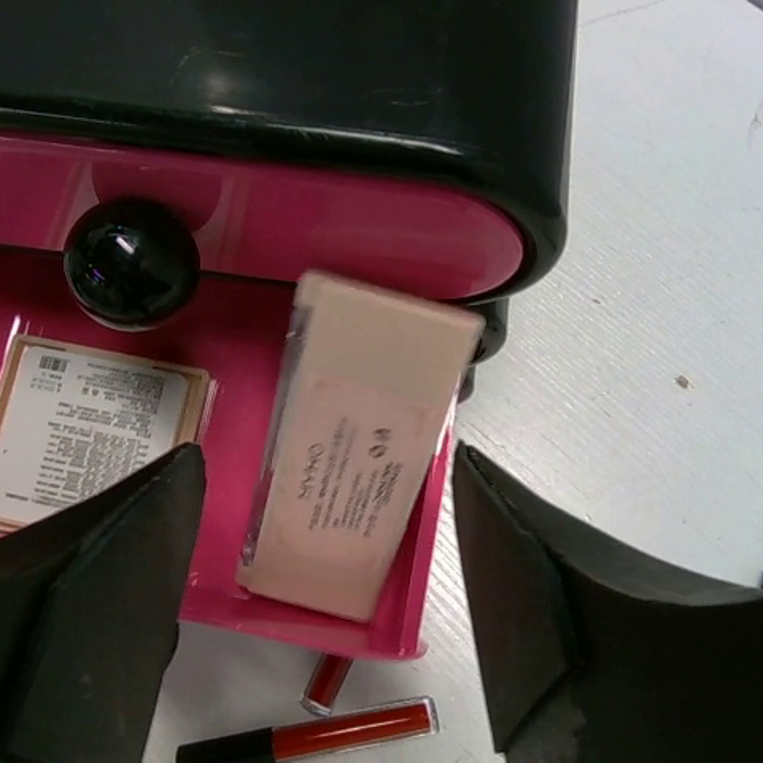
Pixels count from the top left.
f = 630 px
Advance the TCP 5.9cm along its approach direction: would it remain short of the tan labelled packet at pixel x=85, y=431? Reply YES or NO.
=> NO
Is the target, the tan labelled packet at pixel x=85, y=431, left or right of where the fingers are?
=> left
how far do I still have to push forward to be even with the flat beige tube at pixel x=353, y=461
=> 0.013m
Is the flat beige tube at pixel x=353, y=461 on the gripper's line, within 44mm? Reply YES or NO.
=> YES
